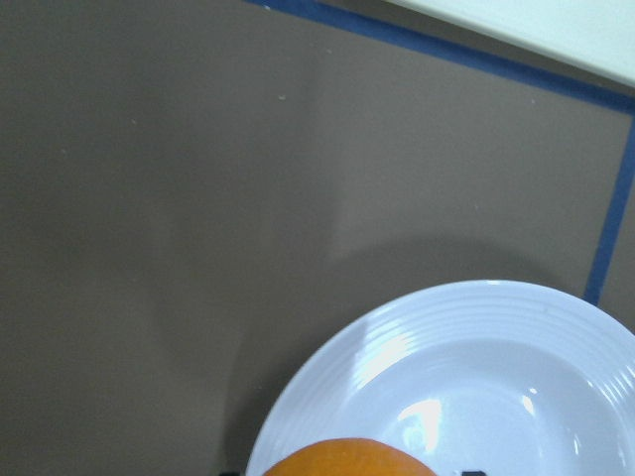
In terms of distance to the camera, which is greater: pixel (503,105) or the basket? not in frame
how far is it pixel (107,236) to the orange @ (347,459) 0.159 metres
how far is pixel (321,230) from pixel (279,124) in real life 0.058 metres
